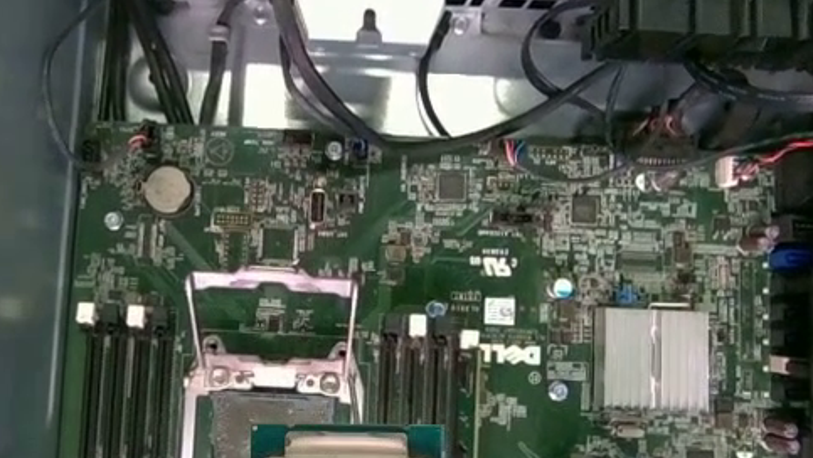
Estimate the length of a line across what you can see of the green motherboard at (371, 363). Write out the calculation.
Actual size ~ 30.0 cm
Endpoints: (65, 352), (767, 378)
Apparent size = sqrt((767 - 65)**2 + (378 - 352)**2) = 702 px
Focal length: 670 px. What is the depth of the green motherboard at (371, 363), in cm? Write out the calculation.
Distance = focal length * actual size / apparent size = 670 * 30.0 / 702 = 28.6 cm
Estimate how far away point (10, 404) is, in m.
0.242
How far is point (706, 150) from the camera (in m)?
0.292
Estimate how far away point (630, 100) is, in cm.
29.1
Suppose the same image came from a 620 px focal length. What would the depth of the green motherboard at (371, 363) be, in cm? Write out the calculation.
Distance = focal length * actual size / apparent size = 620 * 30.0 / 702 = 26.5 cm
